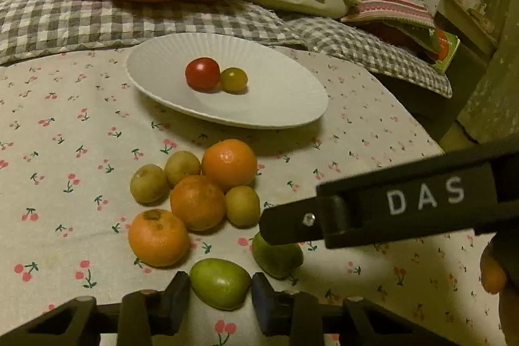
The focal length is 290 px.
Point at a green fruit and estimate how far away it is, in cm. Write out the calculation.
Pixel: (221, 283)
Endpoints: (189, 272), (246, 293)
Size in the image = √((246 − 189)² + (293 − 272)²) = 61 px
Real size ≈ 3.3 cm
Distance = focal length × real size / size in the image = 290 × 3.3 / 61 = 15.7 cm
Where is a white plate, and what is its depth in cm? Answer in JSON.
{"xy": [284, 95], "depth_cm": 30.8}
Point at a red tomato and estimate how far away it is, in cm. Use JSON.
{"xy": [201, 72], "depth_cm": 28.6}
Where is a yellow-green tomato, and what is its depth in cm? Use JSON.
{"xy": [234, 81], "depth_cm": 30.2}
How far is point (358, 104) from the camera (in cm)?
38.1
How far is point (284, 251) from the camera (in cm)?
17.5
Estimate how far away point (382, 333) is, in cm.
7.8
